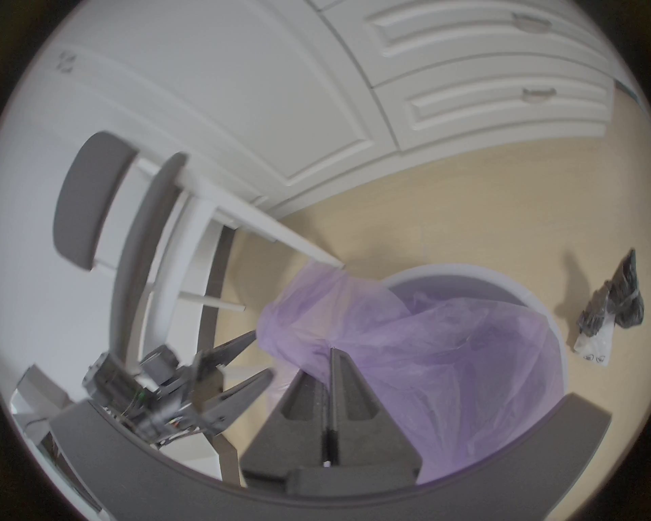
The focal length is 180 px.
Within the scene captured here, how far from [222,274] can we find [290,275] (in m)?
0.567

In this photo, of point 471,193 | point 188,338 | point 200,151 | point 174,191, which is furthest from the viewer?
point 188,338

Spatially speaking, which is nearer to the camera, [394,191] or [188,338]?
[394,191]

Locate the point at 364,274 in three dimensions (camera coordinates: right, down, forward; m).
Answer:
(0.100, 0.035, 0.441)

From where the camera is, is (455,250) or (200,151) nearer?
(455,250)

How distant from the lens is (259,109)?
0.306 meters

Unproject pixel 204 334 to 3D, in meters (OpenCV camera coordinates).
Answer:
(-0.648, 0.396, 0.787)

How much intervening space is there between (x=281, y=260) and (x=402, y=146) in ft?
1.788

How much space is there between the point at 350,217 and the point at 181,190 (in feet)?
1.447

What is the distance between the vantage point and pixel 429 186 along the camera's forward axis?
0.405 m

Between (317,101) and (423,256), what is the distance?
41.2 cm

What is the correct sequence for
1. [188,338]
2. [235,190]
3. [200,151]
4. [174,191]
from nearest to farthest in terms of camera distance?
[174,191] → [200,151] → [235,190] → [188,338]

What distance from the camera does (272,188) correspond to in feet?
1.840

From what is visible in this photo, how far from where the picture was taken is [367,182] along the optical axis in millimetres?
532

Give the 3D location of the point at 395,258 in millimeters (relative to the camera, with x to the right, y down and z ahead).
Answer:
(169, -6, 405)

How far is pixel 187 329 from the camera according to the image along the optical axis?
0.722 m

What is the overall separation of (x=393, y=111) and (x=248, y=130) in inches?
13.69

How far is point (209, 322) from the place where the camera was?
825 millimetres

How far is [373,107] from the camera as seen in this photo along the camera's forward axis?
0.969ft

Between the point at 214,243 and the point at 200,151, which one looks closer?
the point at 200,151

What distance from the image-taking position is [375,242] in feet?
1.485

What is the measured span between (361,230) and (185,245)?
419mm

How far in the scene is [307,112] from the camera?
0.319m
